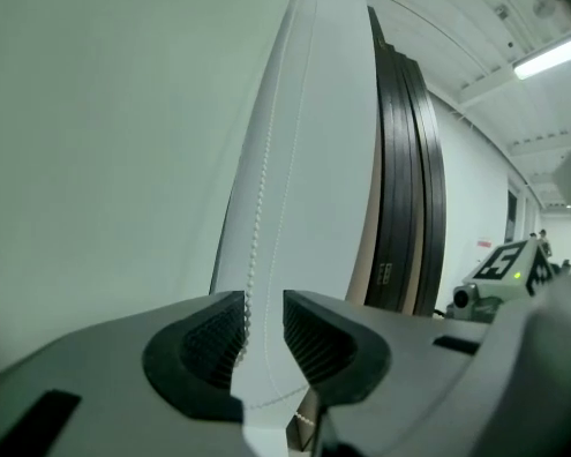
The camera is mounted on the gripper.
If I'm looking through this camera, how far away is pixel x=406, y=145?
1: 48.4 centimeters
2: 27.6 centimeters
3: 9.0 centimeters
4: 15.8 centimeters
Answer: 1
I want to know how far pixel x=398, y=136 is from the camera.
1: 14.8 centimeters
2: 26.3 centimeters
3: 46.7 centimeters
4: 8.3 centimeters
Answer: 3
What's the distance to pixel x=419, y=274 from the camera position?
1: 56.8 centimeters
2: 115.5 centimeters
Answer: 1
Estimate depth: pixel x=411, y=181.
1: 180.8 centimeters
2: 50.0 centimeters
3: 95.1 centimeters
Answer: 2
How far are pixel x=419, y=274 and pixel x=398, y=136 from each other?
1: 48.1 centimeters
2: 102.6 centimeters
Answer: 1
